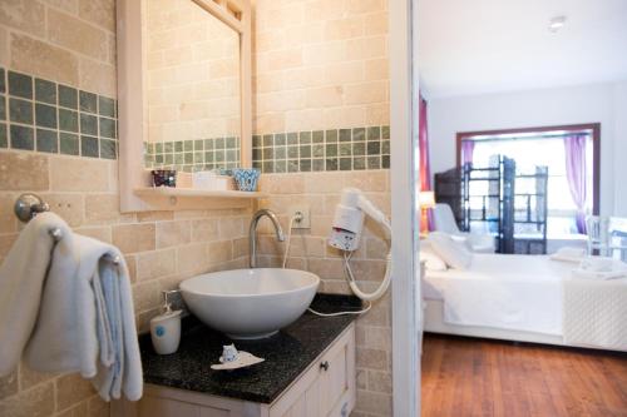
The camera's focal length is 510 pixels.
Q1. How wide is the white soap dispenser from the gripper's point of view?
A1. 0.08 m

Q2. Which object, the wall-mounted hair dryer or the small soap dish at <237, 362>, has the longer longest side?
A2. The wall-mounted hair dryer

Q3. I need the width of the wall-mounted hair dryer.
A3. 0.23 m

